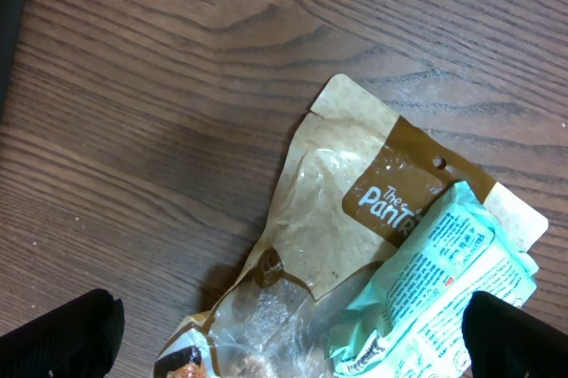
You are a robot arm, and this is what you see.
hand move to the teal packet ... 5.9 cm right; 7.1 cm down; 5.0 cm forward.
